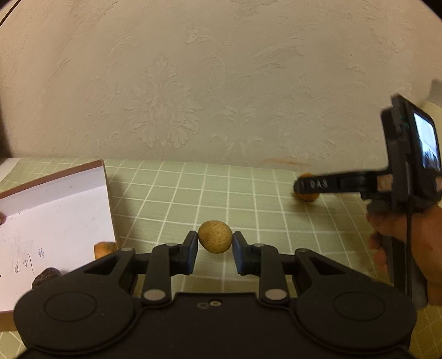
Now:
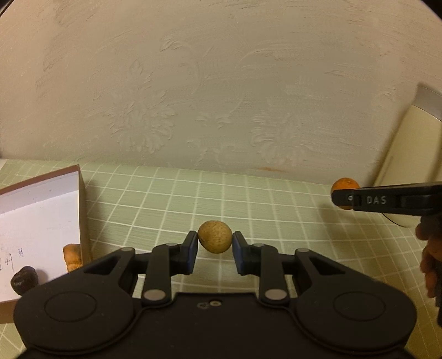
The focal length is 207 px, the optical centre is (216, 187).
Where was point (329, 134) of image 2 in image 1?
[351, 128]
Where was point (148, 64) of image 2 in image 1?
[173, 58]
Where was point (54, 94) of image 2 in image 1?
[71, 89]
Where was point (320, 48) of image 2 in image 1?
[341, 45]
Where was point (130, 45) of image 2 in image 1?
[154, 39]
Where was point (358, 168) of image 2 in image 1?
[377, 161]
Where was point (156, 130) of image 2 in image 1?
[181, 125]
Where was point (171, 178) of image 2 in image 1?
[200, 173]
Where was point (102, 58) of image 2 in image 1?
[124, 52]
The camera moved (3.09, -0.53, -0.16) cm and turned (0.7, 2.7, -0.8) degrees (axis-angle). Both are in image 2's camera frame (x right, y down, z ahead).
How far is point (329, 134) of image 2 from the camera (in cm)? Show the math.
Same point in image 1: (351, 128)
Lens distortion: too large to triangulate
Depth: about 33.4 cm
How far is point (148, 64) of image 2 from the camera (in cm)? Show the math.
Same point in image 1: (173, 58)
Lens distortion: too large to triangulate
Depth: about 27.7 cm
